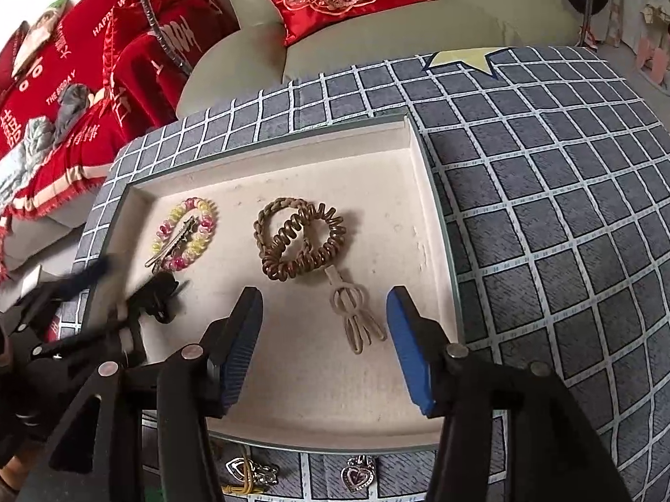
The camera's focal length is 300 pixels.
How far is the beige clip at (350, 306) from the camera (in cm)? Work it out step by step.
Actual size ≈ 2.1 cm
Endpoints: (336, 313), (367, 299)
Size in the image = sqrt((367 - 336)^2 + (313 - 299)^2) = 34 px
Distance from the camera = focal length * actual size / size in the image = 300 * 2.1 / 34 = 18.5 cm
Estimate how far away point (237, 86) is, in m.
0.526
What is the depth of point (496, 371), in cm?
6.7
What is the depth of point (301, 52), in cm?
60.5
